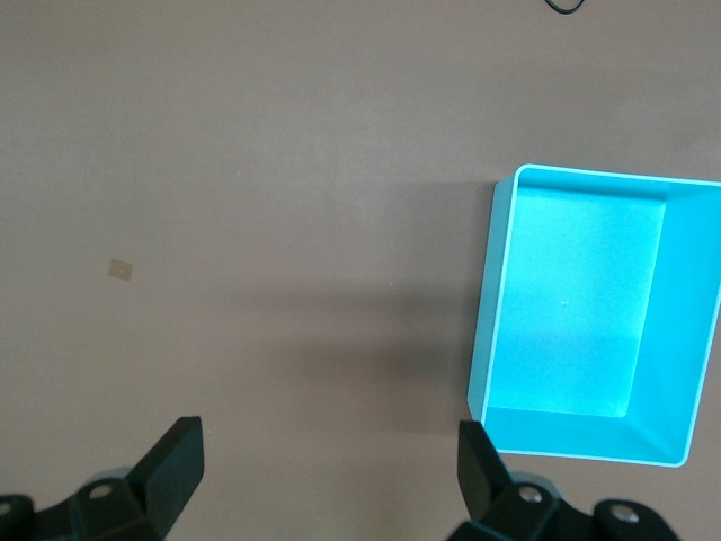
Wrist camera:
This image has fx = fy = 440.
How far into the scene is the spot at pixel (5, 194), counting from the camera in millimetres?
554
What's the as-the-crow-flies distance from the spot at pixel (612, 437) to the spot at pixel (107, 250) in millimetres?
682
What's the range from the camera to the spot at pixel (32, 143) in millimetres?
546
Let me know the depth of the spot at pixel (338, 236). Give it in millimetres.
559
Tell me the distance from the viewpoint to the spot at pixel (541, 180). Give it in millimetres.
512
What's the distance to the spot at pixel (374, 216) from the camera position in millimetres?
556
